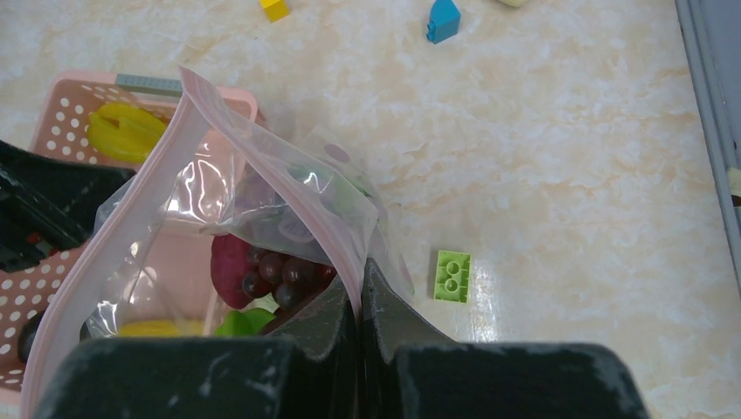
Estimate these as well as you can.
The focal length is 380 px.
Suppose one were moved onto the camera's line of sight to the other, both keeping their distances. Which of the pinkish zipper at (114, 253) or the magenta sweet potato at (229, 266) would do the blocking?

the pinkish zipper

Assuming identical actual sizes, which would cover more pixels: the pinkish zipper at (114, 253) or the magenta sweet potato at (229, 266)?

the pinkish zipper

